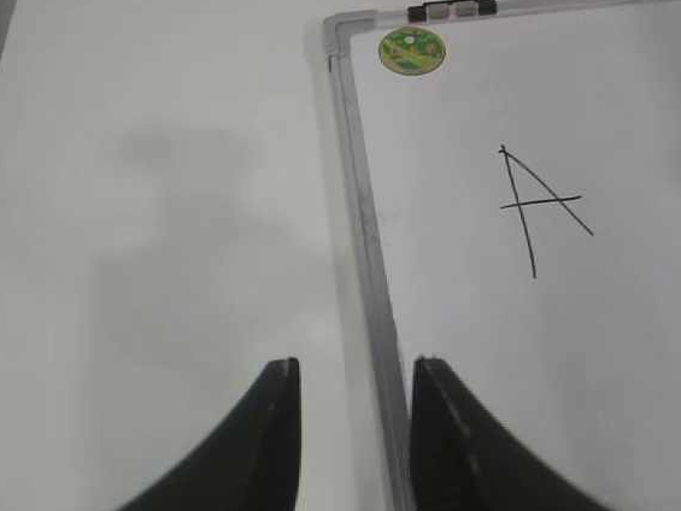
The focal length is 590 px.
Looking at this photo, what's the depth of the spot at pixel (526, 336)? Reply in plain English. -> The distance between the lens and the spot at pixel (526, 336) is 35.6cm.
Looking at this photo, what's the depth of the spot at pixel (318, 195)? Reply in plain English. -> The distance between the lens and the spot at pixel (318, 195) is 41.0cm.
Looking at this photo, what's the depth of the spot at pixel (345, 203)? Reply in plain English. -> The distance between the lens and the spot at pixel (345, 203) is 40.7cm.
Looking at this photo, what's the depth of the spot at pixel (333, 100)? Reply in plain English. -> The distance between the lens and the spot at pixel (333, 100) is 45.2cm.
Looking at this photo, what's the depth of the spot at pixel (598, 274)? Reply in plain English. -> The distance between the lens and the spot at pixel (598, 274) is 37.5cm.
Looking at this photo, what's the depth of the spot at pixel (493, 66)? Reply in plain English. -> The distance between the lens and the spot at pixel (493, 66) is 46.4cm.
